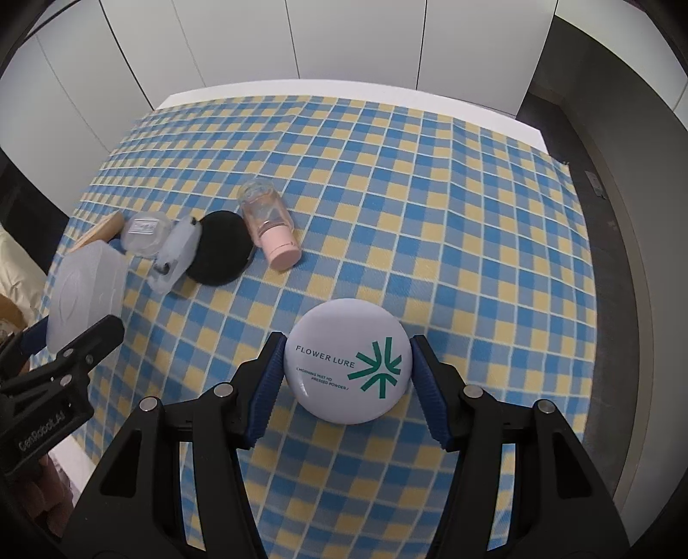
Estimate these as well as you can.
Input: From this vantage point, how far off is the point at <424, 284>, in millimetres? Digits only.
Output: 154
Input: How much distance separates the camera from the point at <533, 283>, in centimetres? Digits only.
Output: 15.0
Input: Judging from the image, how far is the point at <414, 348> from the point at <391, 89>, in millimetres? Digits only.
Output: 271
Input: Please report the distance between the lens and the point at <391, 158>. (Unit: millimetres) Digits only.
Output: 195
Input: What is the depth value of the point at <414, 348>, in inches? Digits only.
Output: 4.2
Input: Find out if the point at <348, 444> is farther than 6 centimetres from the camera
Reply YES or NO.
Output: YES
